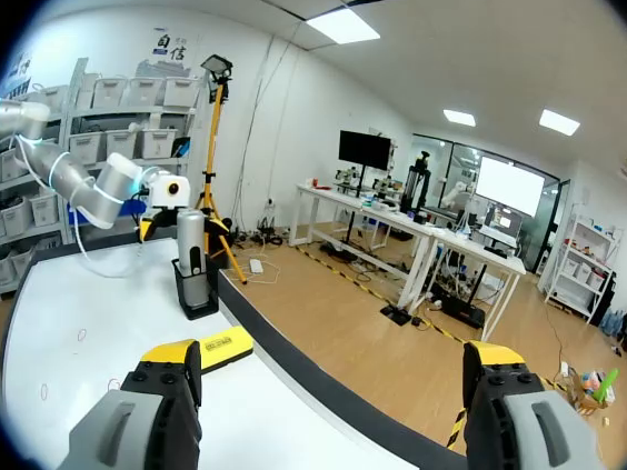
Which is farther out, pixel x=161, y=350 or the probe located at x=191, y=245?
I think the probe located at x=191, y=245.
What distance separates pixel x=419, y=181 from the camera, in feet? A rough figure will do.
Around 12 feet.
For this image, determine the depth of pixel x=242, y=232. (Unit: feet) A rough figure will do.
Around 9 feet.
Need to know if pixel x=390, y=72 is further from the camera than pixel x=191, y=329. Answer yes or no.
Yes
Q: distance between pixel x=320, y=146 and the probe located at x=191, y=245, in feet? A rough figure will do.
Just about 11 feet.
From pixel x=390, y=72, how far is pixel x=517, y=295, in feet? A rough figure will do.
I'd say 13 feet.
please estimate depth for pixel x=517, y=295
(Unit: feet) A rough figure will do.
I'd say 8 feet.
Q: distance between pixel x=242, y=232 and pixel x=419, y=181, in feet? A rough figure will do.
It's about 10 feet.
